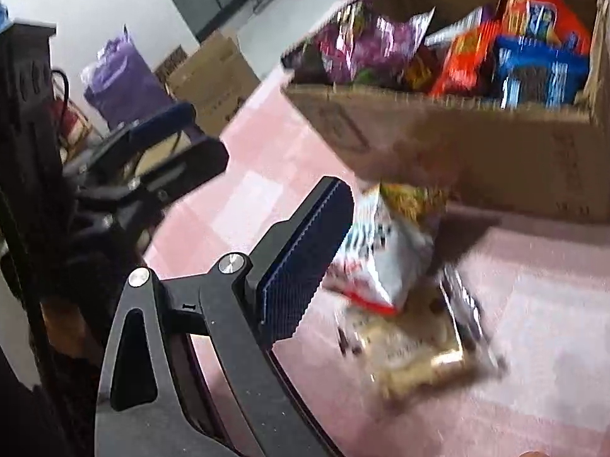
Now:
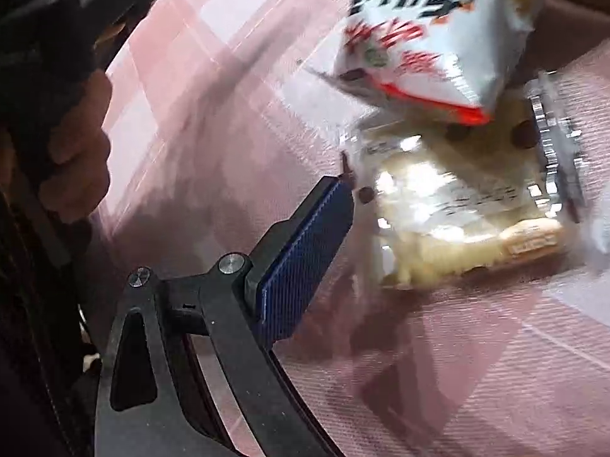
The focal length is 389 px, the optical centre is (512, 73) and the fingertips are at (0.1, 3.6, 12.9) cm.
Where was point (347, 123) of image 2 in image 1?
[338, 309]
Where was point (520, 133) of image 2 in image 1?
[434, 304]
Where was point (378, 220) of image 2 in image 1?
[365, 365]
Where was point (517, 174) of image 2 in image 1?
[436, 328]
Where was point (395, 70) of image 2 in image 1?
[352, 287]
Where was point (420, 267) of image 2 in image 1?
[393, 386]
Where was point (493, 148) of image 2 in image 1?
[420, 315]
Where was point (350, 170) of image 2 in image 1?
[344, 338]
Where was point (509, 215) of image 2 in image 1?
[434, 352]
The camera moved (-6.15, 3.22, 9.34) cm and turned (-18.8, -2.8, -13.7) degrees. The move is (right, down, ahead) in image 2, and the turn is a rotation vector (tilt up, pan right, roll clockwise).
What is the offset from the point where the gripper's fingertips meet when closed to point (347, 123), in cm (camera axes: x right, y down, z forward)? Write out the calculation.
In image 1: (338, 309)
Lens distortion: too large to triangulate
Depth ≈ 16.7 cm
Right of the camera ≈ -7.6 cm
Down from the camera ≈ 2.3 cm
From the fingertips = (right, down, depth) - fingertips = (-7.6, 2.3, 16.7) - (0.1, 3.6, 12.9) = (-7.7, -1.3, 3.8) cm
Would the fingertips close on that exact spot? no
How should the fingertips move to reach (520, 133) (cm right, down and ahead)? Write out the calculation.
In image 1: (434, 304)
Lens distortion: too large to triangulate
Depth ≈ 14.0 cm
Right of the camera = (x - centre x) · depth / focal length = (520 - 512) · 14.0 / 389 = 0.3 cm
Down from the camera = (y - centre y) · depth / focal length = (133 - 73) · 14.0 / 389 = 2.2 cm
From the fingertips = (right, down, depth) - fingertips = (0.3, 2.2, 14.0) - (0.1, 3.6, 12.9) = (0.2, -1.4, 1.1) cm
Would the fingertips close on that exact spot? maybe
